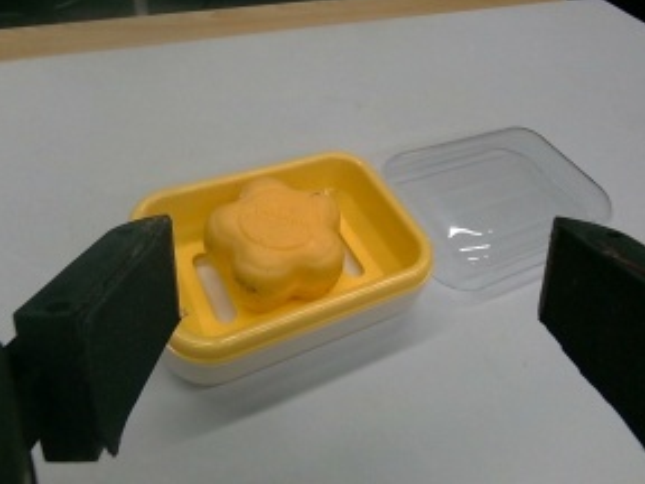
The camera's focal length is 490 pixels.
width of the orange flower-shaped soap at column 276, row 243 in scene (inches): 2.4
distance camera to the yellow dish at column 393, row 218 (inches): 9.7
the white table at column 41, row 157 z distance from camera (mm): 289
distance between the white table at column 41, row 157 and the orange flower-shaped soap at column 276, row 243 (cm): 17.5
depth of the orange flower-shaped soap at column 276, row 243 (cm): 20.7
